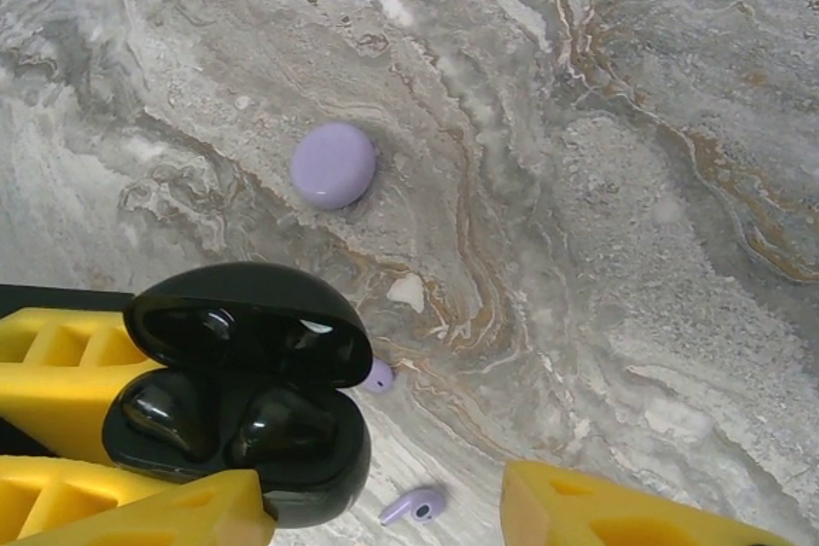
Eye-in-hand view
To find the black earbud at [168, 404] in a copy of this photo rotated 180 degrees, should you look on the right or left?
right
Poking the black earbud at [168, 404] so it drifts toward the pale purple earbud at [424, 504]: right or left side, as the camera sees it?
left
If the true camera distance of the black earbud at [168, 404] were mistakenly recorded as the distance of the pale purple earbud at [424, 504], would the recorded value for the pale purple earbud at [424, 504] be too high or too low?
too low
